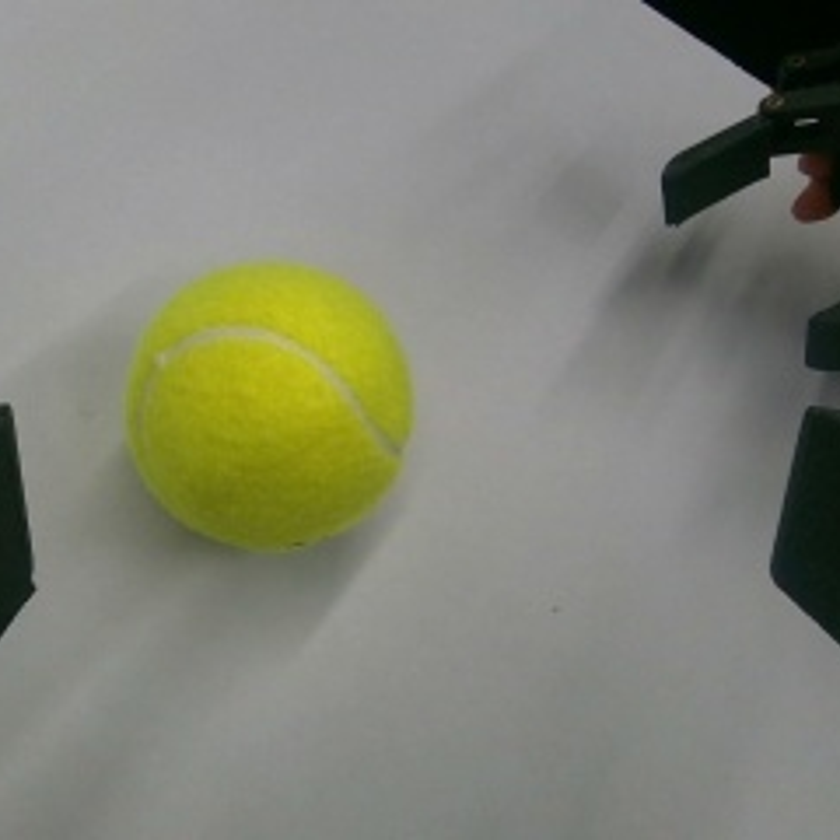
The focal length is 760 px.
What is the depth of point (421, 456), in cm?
22.6
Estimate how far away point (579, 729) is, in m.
0.199
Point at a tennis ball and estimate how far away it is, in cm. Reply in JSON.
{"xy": [271, 379], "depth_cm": 14.7}
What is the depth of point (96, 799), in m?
0.158
